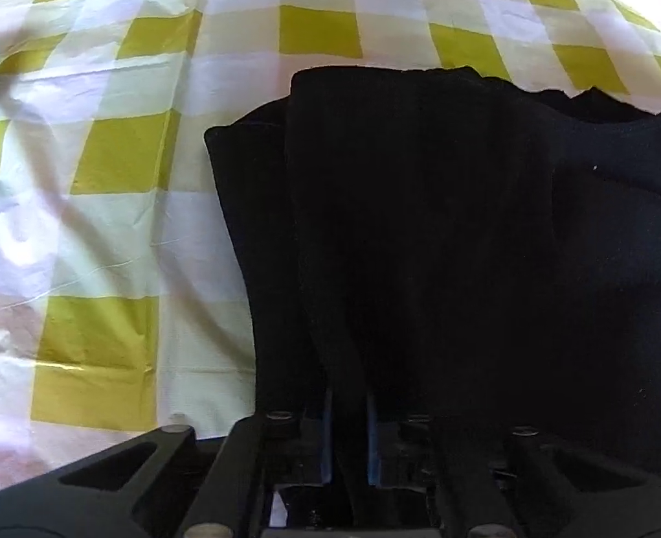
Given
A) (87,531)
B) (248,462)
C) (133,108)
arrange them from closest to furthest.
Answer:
(87,531)
(248,462)
(133,108)

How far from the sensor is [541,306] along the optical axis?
16.9 cm

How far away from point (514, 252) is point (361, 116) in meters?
0.081

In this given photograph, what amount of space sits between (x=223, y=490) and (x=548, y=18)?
0.434 m

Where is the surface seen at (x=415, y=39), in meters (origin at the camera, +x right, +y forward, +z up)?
(0.060, 0.313, 0.164)

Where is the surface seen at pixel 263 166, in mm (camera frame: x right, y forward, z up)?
(-30, 214, 46)

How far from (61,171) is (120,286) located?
0.081 metres

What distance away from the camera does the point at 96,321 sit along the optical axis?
0.601ft

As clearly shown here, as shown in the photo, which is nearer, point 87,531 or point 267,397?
point 87,531

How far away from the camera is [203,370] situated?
0.182 m

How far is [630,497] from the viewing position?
0.195 ft

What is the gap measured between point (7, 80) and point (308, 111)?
22.2 centimetres

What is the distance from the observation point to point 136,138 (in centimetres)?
23.5

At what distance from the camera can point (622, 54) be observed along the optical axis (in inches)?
13.27

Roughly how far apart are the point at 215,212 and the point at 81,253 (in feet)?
0.215

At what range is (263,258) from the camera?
0.636 feet

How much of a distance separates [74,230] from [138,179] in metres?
0.041

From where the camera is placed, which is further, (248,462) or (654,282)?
(654,282)

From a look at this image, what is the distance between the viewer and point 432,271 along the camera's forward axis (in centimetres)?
16.6

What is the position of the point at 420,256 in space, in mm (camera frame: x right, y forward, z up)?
(31, 167, 4)

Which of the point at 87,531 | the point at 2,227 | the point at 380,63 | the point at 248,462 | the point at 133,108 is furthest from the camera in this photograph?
the point at 380,63

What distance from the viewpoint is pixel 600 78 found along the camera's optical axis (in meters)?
0.324
